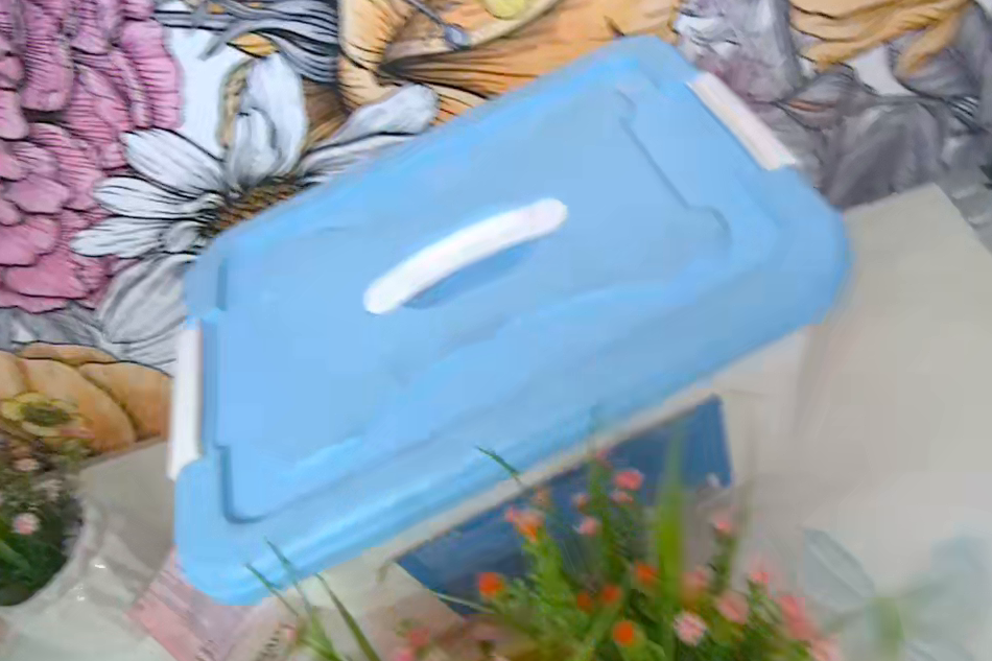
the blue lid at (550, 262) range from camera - 0.33 meters
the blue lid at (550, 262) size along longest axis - 0.31 meters
